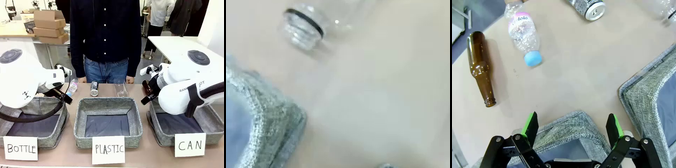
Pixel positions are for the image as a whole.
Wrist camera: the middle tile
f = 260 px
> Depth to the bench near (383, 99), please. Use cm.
25.1 centimetres.
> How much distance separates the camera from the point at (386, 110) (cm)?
24.9 centimetres.
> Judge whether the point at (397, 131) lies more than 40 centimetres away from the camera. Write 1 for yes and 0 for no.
0
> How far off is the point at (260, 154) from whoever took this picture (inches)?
5.9 inches.
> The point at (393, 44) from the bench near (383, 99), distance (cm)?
5.8 centimetres.
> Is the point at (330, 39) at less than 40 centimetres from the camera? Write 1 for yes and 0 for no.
1
